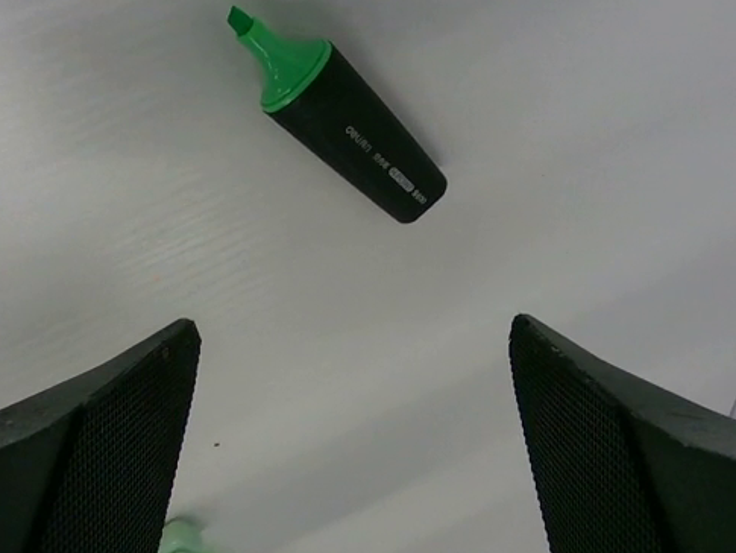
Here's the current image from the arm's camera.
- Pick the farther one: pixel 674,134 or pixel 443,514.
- pixel 443,514
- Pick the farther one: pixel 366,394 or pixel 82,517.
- pixel 366,394
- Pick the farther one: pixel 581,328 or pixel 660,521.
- pixel 581,328
